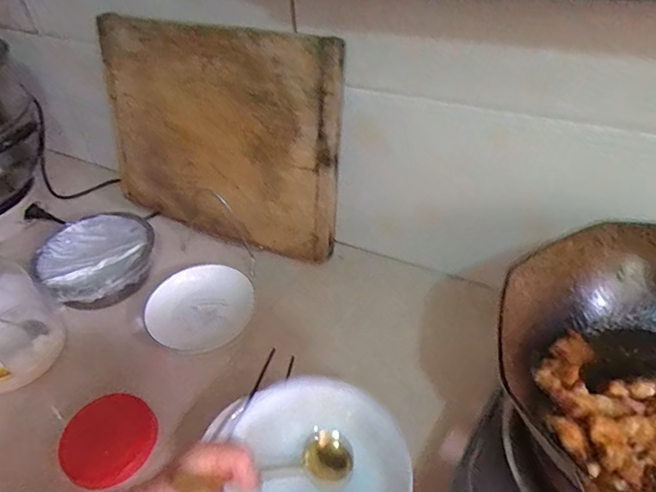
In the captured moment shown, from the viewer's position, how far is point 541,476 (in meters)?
0.477

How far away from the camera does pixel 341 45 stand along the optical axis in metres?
0.610

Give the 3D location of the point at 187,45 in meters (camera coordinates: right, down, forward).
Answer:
(-0.209, -0.296, 0.704)

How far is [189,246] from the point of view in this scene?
90.4 cm

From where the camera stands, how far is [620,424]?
424 millimetres

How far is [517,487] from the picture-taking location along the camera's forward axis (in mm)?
480

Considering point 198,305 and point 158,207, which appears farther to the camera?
point 158,207

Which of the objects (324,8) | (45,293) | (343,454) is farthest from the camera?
(45,293)

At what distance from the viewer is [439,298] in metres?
0.759

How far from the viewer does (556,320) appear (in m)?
0.525

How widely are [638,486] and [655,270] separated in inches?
8.97

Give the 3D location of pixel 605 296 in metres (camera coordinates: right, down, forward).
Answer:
(0.297, 0.055, 0.522)

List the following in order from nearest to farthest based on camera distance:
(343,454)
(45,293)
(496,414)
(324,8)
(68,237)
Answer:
(343,454), (496,414), (324,8), (45,293), (68,237)

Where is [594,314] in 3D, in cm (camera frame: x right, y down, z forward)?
(28.6, 7.4, 52.3)

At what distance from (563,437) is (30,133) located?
901 mm

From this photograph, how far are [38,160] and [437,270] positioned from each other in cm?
78.7

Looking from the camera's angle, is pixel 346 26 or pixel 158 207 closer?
pixel 346 26

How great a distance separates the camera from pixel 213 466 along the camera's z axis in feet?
1.085

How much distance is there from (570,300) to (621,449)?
0.167 metres

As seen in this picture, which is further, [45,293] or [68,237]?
[68,237]

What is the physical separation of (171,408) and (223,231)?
31.6cm

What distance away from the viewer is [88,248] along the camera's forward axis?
866 mm

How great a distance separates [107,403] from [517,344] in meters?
0.529
